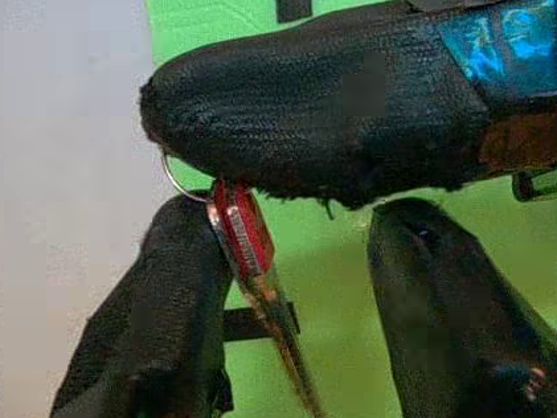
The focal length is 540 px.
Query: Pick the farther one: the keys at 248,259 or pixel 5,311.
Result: Pixel 5,311.
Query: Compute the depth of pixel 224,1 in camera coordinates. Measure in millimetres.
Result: 264 millimetres.
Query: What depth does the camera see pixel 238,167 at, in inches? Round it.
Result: 3 inches.
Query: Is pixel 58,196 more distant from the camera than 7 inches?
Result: Yes.
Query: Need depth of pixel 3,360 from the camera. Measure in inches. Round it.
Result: 12 inches.
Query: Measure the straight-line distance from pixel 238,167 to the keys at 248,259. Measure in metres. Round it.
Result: 0.02 metres.
